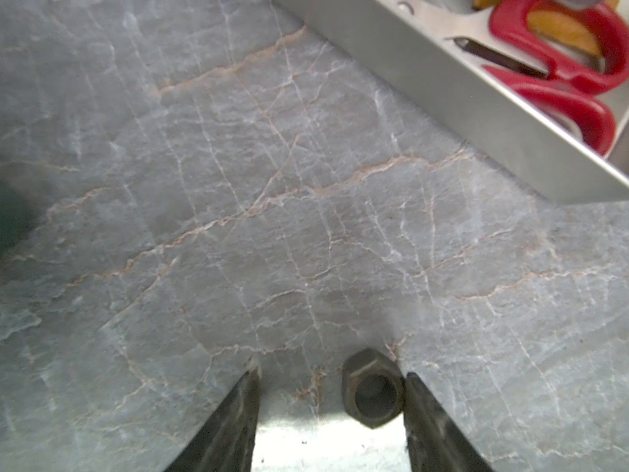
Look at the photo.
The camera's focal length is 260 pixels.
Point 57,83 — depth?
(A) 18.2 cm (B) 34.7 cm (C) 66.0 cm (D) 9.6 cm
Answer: (D) 9.6 cm
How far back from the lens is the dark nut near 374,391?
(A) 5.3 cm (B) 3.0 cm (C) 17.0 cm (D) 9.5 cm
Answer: (D) 9.5 cm
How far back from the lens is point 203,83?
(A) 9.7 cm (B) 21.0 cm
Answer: (A) 9.7 cm
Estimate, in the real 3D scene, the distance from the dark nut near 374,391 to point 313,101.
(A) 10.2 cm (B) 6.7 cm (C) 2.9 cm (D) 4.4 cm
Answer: (A) 10.2 cm
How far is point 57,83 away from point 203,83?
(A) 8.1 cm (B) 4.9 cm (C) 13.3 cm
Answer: (B) 4.9 cm
